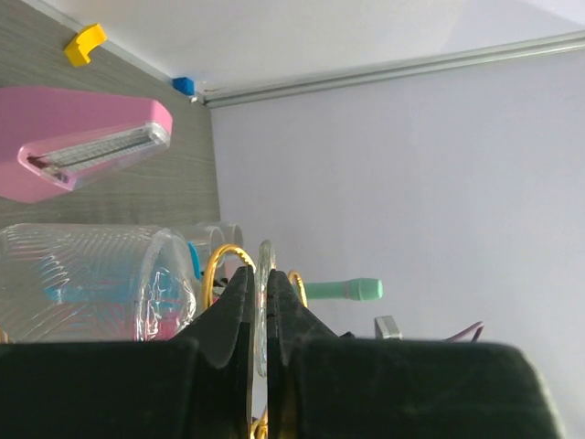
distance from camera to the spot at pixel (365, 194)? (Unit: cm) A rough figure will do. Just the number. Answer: 103
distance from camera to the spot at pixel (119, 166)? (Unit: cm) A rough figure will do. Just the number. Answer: 41
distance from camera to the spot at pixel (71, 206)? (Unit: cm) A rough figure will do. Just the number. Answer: 51
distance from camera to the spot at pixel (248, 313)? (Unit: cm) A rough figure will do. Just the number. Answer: 9
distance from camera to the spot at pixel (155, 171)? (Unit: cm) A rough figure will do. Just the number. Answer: 74
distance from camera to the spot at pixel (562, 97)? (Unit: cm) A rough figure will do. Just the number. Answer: 93
